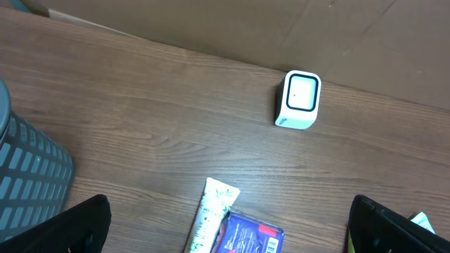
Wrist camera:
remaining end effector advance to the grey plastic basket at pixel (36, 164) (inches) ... 8
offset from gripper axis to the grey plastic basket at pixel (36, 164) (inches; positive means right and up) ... -11, -5
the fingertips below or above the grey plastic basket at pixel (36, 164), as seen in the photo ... below
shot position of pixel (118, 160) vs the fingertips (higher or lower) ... higher
